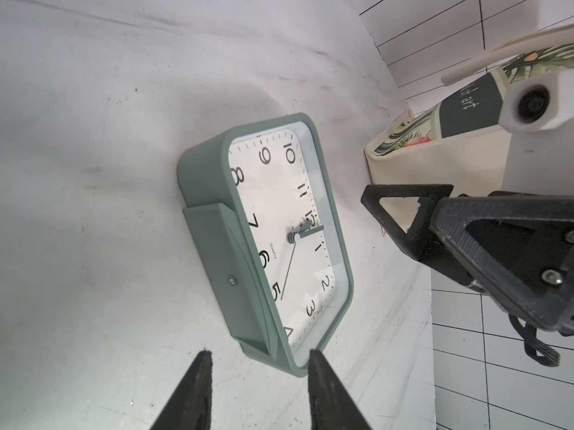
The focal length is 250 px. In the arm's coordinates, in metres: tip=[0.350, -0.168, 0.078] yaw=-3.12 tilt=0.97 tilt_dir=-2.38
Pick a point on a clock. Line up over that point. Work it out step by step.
Clock: pixel (270, 243)
Spot straight below the gripper: (173, 328)
Gap right in the picture ≈ 0.049 m
Gap up in the picture ≈ 0.043 m
Picture right, in the arm's axes = (cos(yaw), sin(yaw)) = (cos(-3.12), sin(-3.12)) = (-1.000, -0.022)
Picture up, in the arm's axes = (-sin(yaw), cos(yaw)) = (0.022, -1.000)
Move = gap right × picture right + gap up × picture up = 0.049 × (-1.000, -0.022) + 0.043 × (0.022, -1.000) = (-0.048, -0.044) m
Target = tip + move = (0.350, -0.168) + (-0.048, -0.044) = (0.302, -0.212) m
Length of the move = √((-0.048)² + (-0.044)²) = 0.065 m
Already lined up (within 0.02 m)? 0.065 ≥ 0.02, so no
